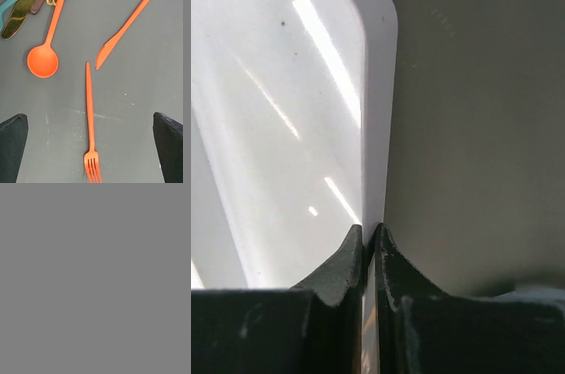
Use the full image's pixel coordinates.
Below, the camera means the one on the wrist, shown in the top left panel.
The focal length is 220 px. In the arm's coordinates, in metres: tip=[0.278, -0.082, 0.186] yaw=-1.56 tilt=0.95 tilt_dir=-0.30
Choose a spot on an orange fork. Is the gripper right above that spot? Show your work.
Orange fork: pixel (89, 96)
Where the gripper would land: (42, 105)
Offset right in the image ≈ 0.068 m
Offset up in the image ≈ 0.012 m
Image right, in the arm's axes = (cos(yaw), sin(yaw)) = (cos(-1.56), sin(-1.56)) = (0.011, -1.000)
Image up, in the arm's axes = (-sin(yaw), cos(yaw)) = (1.000, 0.011)
Move = offset right · image right + offset up · image up = 0.068 · (0.011, -1.000) + 0.012 · (1.000, 0.011) = (0.013, -0.068) m
Target = tip + move = (0.278, -0.082) + (0.013, -0.068) = (0.291, -0.150) m
Length of the move = √(0.013² + (-0.068)²) = 0.069 m
Lined up (within 0.02 m)? 0.069 ≥ 0.02, so no
